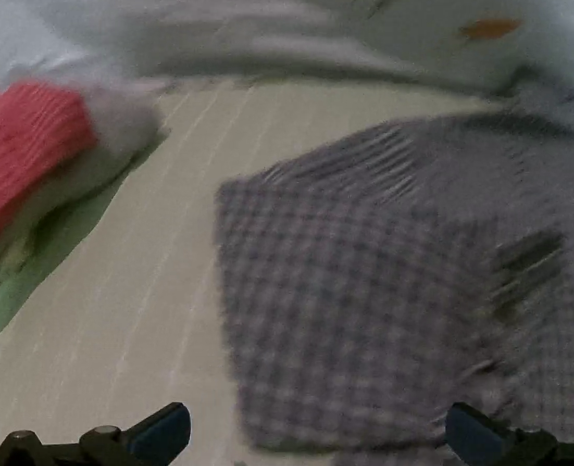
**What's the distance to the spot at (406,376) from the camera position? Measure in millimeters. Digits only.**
216

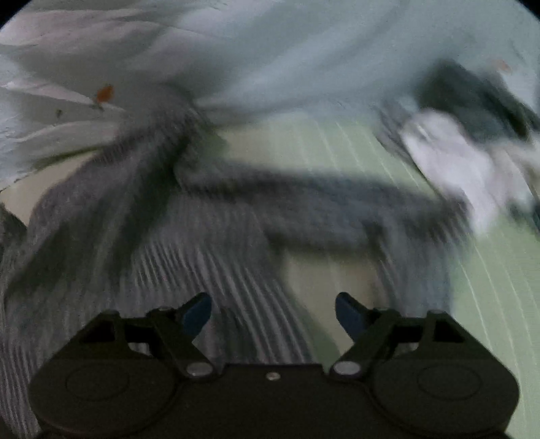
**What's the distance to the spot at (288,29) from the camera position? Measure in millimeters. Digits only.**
288

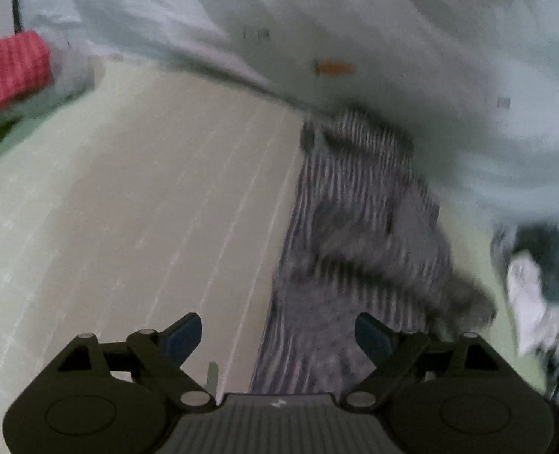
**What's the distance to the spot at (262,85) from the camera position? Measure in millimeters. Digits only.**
437

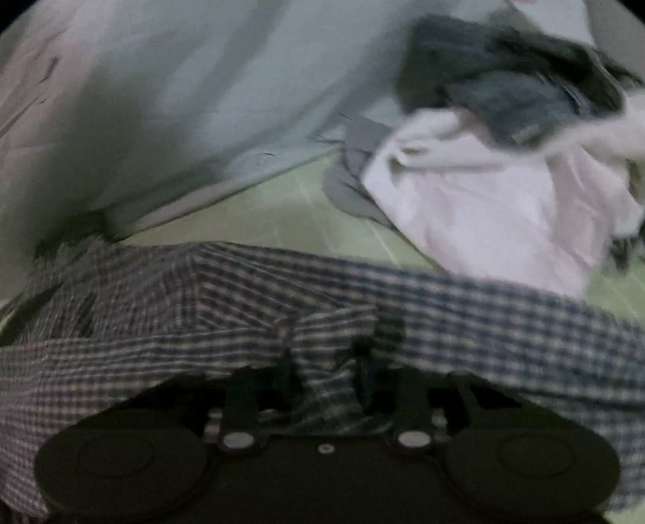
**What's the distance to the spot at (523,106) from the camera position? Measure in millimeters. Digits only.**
140

